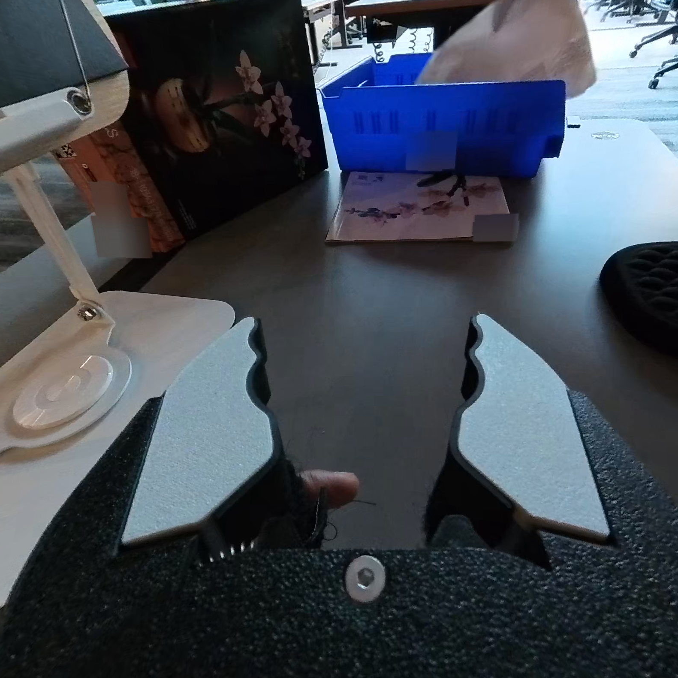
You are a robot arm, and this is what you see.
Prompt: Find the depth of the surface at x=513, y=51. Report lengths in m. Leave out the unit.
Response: 0.41

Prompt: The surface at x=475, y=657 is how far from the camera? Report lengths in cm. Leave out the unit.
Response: 4

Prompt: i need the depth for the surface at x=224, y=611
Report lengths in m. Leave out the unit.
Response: 0.05

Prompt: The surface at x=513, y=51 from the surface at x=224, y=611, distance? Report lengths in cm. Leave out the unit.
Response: 58

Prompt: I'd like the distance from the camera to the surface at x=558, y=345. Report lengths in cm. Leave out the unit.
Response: 24

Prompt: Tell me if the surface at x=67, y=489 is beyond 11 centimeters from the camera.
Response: Yes.

